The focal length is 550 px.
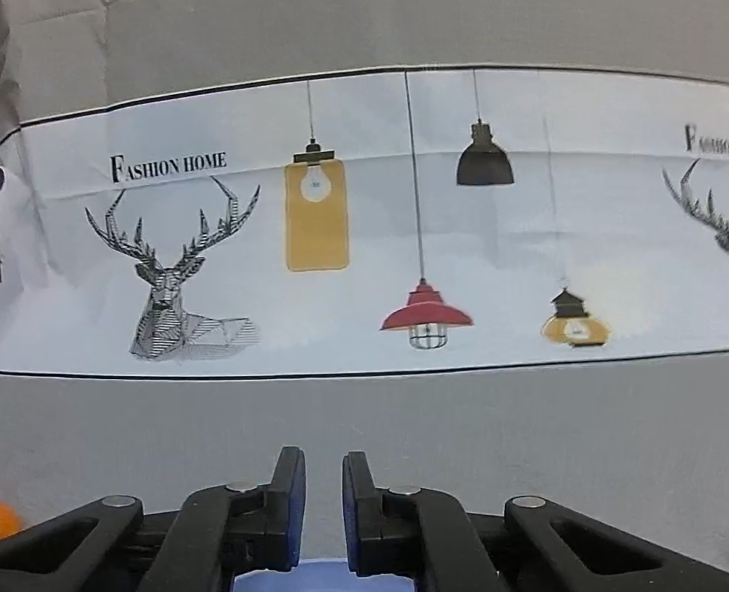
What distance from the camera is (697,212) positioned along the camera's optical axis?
53.0 cm

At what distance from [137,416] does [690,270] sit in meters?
0.548

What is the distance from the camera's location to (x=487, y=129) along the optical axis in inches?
21.23

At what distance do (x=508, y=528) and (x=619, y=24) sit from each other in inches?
23.59

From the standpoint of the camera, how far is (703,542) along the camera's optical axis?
0.284m

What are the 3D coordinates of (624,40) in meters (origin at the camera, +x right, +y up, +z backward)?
(0.284, 0.278, -0.520)

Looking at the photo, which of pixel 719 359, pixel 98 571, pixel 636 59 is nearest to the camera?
pixel 98 571

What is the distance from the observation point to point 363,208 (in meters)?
0.550

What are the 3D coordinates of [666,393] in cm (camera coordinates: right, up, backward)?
(25.1, -7.6, -41.3)

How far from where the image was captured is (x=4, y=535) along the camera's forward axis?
285mm

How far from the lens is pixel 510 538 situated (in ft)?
0.288

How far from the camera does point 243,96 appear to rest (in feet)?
1.803

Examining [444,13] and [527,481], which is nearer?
[527,481]

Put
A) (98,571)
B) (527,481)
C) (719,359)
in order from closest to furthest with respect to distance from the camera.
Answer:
(98,571) → (527,481) → (719,359)

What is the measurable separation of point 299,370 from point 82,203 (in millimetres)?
317

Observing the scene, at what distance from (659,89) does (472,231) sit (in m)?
0.274

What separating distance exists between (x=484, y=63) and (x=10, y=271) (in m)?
0.546

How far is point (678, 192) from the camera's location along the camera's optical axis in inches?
20.95

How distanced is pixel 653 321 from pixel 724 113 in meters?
0.270

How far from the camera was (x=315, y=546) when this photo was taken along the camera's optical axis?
31.5 centimetres

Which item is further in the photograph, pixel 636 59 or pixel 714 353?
pixel 636 59

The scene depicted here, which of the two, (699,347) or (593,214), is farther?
(593,214)

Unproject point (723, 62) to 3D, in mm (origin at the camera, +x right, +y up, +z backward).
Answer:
(418, 274, -516)
